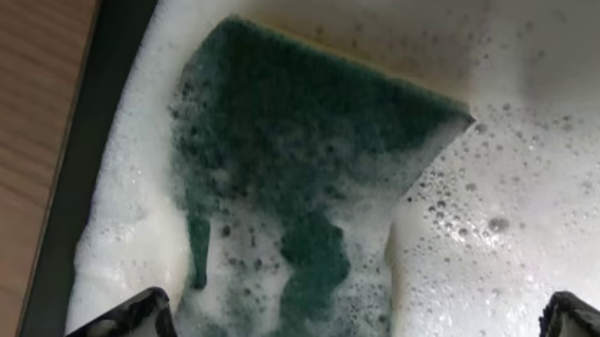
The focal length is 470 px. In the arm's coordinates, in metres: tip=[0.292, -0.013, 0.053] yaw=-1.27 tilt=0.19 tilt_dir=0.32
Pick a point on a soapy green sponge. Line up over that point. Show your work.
Soapy green sponge: pixel (296, 222)
Going straight down, the gripper lands at: (353, 250)
Offset right in the image ≈ -0.014 m
Offset up in the image ≈ 0.009 m
Image right, in the arm's axes = (cos(yaw), sin(yaw)) = (cos(-1.27), sin(-1.27)) = (0.296, -0.955)
Image up, in the arm's axes = (-sin(yaw), cos(yaw)) = (0.955, 0.296)
Move = offset right × image right + offset up × image up = -0.014 × (0.296, -0.955) + 0.009 × (0.955, 0.296) = (0.004, 0.016) m
Goal = tip + move = (0.292, -0.013) + (0.004, 0.016) = (0.296, 0.003) m
Distance to move = √(0.004² + 0.016²) = 0.016 m
Lined up before the move (within 0.02 m)? 0.016 < 0.02, so yes
